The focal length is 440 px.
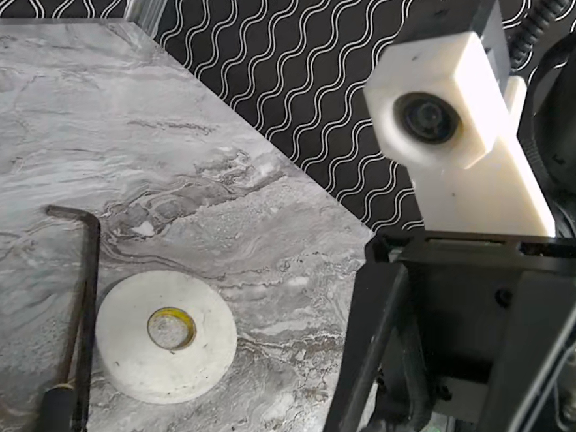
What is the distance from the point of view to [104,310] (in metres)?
0.418

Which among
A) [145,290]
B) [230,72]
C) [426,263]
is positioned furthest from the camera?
[230,72]

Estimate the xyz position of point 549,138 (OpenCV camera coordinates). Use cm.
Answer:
(12.0, -3.3, 17.8)

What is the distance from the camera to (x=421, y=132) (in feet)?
0.418

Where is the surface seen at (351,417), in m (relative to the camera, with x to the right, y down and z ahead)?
(0.020, 0.055, 0.130)

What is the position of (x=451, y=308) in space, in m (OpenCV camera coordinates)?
(0.061, 0.032, 0.154)

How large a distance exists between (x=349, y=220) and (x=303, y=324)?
8.96 inches

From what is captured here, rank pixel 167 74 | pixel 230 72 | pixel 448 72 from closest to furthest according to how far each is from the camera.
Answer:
pixel 448 72
pixel 167 74
pixel 230 72

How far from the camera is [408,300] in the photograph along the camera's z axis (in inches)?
6.34

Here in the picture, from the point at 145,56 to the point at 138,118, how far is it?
154 millimetres

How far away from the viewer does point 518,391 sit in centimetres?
10.9

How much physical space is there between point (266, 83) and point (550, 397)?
0.705 metres

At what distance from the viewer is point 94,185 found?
1.696ft

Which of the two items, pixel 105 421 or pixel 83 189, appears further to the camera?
pixel 83 189

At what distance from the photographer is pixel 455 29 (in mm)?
109

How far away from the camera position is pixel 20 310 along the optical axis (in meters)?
0.401

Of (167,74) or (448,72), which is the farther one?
(167,74)

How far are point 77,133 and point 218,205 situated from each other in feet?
0.539

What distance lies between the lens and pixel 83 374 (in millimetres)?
378

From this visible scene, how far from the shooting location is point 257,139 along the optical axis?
0.728 metres

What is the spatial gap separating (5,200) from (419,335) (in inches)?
16.41

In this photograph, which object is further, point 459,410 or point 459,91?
point 459,410

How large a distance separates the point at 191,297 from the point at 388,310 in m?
0.340
